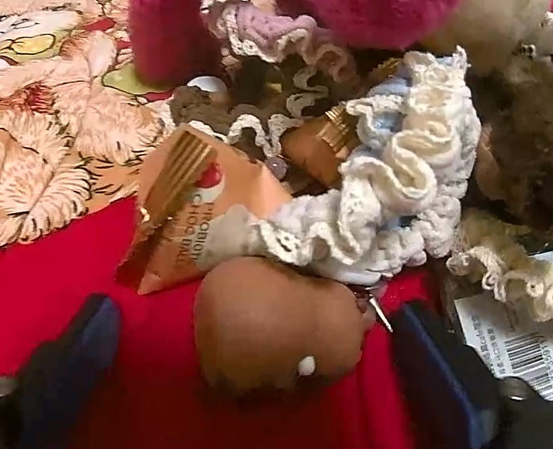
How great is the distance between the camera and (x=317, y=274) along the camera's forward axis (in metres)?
0.099

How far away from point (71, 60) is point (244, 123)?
130 millimetres

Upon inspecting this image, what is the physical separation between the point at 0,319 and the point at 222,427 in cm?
7.1

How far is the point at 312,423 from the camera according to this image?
0.323ft

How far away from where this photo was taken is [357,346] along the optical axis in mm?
99

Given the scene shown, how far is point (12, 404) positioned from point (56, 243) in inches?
2.72

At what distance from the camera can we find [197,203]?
0.101m

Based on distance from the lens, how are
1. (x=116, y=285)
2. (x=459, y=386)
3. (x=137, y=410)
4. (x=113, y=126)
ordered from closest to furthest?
(x=459, y=386), (x=137, y=410), (x=116, y=285), (x=113, y=126)

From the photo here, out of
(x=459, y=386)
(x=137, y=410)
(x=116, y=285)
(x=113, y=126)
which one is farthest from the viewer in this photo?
(x=113, y=126)

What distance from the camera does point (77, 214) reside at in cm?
13.2

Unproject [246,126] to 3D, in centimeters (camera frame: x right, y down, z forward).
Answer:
(-1.0, -3.3, 14.0)

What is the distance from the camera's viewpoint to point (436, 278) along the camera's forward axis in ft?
0.421

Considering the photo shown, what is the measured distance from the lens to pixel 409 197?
0.261 feet

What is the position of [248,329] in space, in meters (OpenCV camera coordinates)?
(-0.006, 0.023, 0.090)

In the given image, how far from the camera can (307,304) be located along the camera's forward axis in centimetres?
9.5

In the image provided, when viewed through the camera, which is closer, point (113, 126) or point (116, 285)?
point (116, 285)

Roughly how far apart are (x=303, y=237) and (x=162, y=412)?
0.185ft

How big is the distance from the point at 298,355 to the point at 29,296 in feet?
0.264

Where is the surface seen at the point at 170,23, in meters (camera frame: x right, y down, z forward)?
(-0.042, -0.079, 0.149)

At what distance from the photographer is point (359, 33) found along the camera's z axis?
0.097 meters

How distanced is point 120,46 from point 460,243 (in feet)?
0.661

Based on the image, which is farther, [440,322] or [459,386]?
[440,322]

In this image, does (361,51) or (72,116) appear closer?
(361,51)
